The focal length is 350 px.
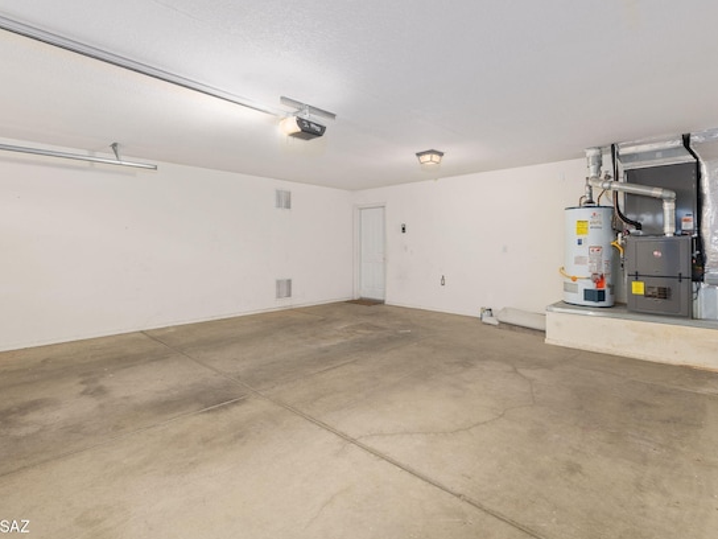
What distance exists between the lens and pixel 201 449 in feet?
7.01

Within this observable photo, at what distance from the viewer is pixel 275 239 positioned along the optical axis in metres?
6.64

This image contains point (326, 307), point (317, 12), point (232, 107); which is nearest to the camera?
point (317, 12)

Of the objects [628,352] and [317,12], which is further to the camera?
[628,352]

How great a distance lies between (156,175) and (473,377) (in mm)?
5102

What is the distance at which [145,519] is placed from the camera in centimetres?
157

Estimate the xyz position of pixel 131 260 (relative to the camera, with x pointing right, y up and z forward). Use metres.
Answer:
(-3.31, 0.12, 4.93)

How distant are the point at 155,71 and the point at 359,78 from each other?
1.44 metres

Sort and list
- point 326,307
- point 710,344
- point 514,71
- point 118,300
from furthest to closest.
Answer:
point 326,307 → point 118,300 → point 710,344 → point 514,71

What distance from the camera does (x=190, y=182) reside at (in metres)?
5.51

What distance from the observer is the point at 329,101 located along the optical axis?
301 cm

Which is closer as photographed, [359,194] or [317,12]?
[317,12]

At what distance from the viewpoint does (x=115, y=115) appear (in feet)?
10.8

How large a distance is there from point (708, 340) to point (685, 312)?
14.8 inches

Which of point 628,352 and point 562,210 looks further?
point 562,210

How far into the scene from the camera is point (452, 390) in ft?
10.1

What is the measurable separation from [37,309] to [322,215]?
4.91 metres

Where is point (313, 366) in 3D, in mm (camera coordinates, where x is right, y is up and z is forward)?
(-483, -1003, 3634)

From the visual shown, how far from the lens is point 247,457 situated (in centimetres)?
207

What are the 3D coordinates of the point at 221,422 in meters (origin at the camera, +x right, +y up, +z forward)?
(-1.00, -1.09, 2.48)

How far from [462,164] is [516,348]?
2.80m

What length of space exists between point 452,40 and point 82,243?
496 cm

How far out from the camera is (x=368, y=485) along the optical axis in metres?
1.85
